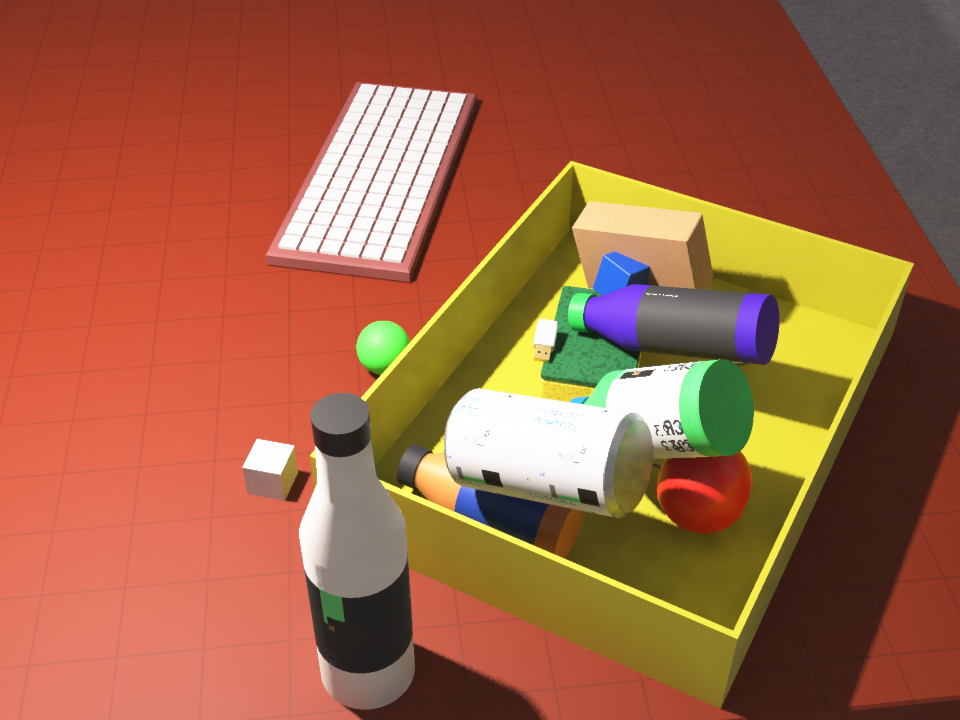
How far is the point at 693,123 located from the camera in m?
1.26

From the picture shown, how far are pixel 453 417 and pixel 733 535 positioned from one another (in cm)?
22.3

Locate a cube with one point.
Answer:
(270,469)

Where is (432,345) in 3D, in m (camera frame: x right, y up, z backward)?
(-0.036, 0.011, -0.933)

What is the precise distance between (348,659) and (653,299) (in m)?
0.35

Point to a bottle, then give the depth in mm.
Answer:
(682, 321), 895 mm

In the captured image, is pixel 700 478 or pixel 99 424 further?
pixel 99 424

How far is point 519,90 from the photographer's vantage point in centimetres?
131.1

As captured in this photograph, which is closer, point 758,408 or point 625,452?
point 625,452

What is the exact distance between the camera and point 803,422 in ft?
3.10

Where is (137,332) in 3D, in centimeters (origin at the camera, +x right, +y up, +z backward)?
(-28.5, 2.3, -102.6)

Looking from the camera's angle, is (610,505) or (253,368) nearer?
(610,505)

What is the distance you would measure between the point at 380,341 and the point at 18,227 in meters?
0.40

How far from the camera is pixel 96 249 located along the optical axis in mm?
1109

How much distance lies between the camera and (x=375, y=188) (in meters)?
1.15

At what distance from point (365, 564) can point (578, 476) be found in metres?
0.15

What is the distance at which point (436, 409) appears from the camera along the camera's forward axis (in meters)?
0.95

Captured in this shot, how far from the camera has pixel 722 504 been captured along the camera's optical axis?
2.699 ft

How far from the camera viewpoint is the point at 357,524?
0.66 m
